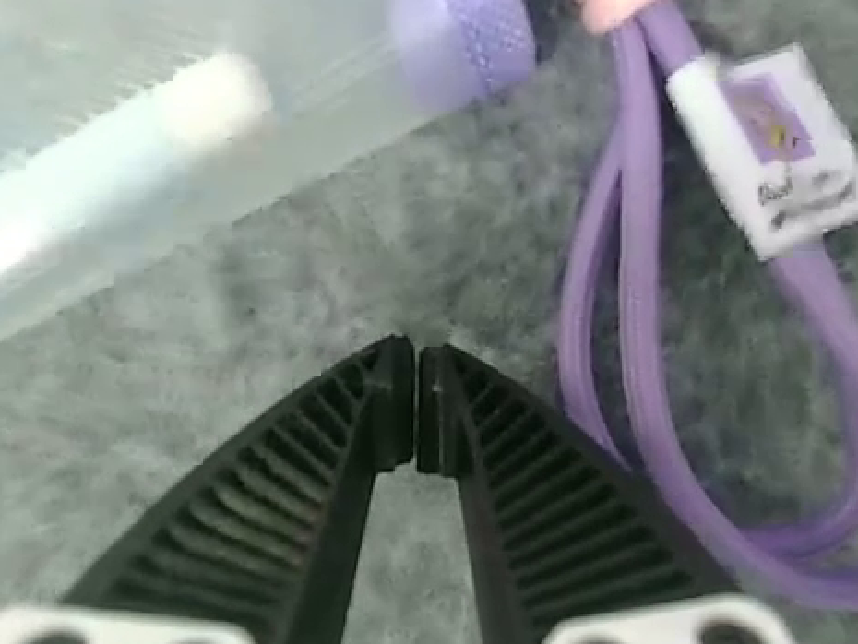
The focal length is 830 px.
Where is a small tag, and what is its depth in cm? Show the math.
Location: (777, 154)
Edge pixels: (732, 64), (820, 235)
Apparent size = sqrt((820 - 732)^2 + (235 - 64)^2) = 192 px
Actual size: about 2.9 cm
Depth = focal length * actual size / apparent size = 830 * 2.9 / 192 = 12.5 cm
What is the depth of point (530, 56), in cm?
12.8
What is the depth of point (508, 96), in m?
0.14
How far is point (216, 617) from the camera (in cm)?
7.9
